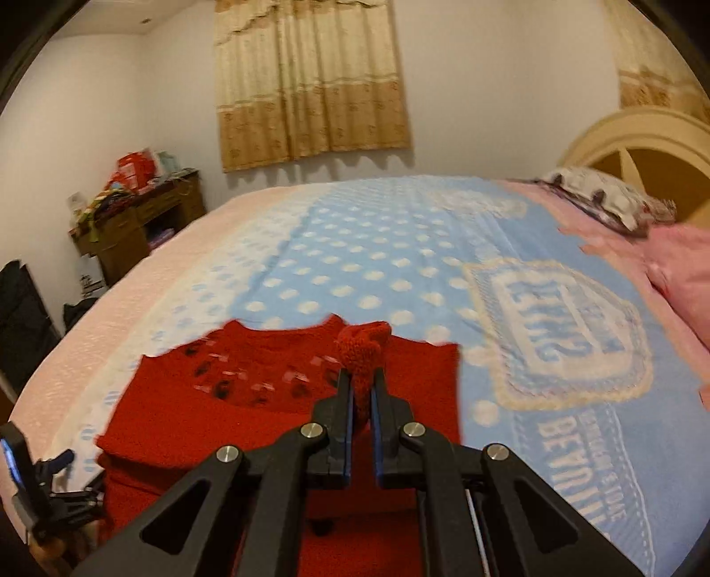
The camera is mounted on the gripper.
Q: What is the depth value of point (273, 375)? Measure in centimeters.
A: ~29.4 cm
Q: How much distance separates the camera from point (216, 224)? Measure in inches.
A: ~33.7 in
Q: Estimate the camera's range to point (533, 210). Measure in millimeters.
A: ~693 mm
